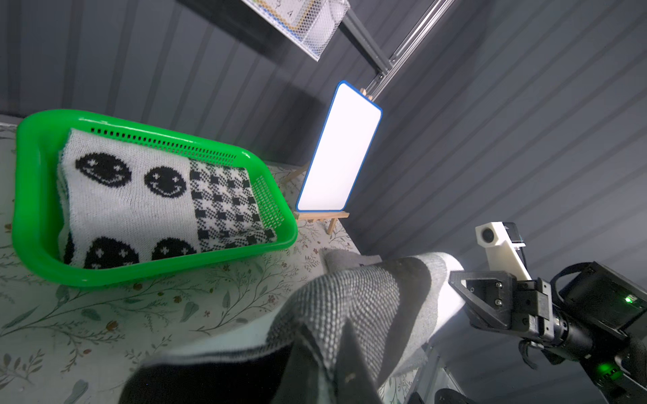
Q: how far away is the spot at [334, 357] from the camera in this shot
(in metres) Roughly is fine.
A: 0.07m
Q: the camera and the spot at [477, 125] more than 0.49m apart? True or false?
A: True
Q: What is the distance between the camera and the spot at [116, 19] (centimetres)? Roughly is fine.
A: 36cm
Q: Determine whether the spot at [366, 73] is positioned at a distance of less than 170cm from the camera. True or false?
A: True
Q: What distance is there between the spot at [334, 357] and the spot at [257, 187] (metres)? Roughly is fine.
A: 0.50m
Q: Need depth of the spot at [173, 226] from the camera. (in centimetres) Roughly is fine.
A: 36cm
